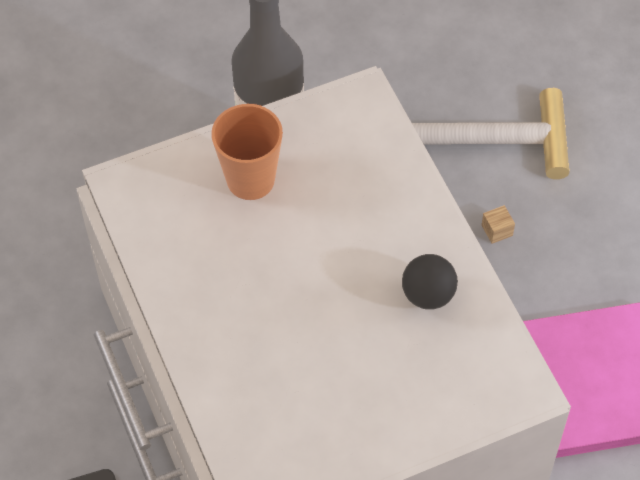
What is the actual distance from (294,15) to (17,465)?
653 millimetres

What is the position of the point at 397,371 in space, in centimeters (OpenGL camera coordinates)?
(7.1, -12.0, -149.3)

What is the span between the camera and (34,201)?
6.085 ft

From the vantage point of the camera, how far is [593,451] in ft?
5.55

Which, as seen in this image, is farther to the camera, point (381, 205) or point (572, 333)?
point (572, 333)

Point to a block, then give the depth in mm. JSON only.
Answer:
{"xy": [498, 224], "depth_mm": 1804}

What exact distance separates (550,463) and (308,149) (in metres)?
0.39

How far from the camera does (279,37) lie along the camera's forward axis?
167.6 centimetres

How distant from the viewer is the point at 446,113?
1.91 m

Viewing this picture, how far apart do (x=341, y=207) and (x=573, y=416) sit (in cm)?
34.1

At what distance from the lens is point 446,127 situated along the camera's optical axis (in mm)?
1872

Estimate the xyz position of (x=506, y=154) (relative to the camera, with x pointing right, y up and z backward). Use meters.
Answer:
(0.215, 0.099, -1.883)

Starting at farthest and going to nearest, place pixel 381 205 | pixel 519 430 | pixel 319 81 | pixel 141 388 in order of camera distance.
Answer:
pixel 319 81, pixel 141 388, pixel 381 205, pixel 519 430

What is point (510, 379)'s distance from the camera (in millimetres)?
1488

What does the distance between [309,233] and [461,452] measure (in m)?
0.27

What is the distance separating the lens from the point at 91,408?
67.82 inches

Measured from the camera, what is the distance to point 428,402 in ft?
4.85

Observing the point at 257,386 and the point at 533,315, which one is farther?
the point at 533,315

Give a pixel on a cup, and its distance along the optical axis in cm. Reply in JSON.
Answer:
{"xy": [248, 142], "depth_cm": 158.7}
